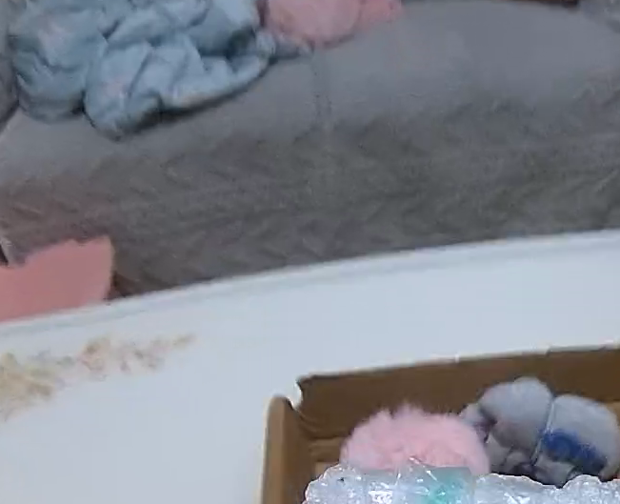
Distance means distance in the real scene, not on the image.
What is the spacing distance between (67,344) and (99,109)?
744 mm

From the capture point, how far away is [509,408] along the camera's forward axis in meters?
0.291

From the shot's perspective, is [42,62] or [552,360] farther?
[42,62]

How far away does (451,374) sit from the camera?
0.319m

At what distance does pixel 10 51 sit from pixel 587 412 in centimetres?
136.1

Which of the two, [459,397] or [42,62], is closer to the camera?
[459,397]

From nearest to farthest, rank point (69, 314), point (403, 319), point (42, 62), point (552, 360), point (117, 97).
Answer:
1. point (552, 360)
2. point (403, 319)
3. point (69, 314)
4. point (117, 97)
5. point (42, 62)

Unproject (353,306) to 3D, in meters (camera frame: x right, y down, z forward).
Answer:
(0.028, 0.034, 0.452)

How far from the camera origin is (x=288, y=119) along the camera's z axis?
1.112 m

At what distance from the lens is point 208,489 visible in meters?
0.342

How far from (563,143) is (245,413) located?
0.907 metres

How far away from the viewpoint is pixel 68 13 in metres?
1.273

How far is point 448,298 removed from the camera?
1.454ft

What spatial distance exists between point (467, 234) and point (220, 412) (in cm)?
87.9

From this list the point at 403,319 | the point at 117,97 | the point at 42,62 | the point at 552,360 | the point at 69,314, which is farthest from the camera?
the point at 42,62

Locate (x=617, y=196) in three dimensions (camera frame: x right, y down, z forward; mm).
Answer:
(534, -112, 1179)

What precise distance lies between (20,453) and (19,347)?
11.4cm

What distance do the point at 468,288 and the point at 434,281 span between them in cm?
2.3

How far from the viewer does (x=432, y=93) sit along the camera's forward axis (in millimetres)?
1104

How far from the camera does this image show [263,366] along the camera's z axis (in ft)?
1.367

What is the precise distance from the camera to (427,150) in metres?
1.125

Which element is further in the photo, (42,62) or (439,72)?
(42,62)

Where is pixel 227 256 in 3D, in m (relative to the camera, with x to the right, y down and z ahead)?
(-0.139, 0.005, 1.197)
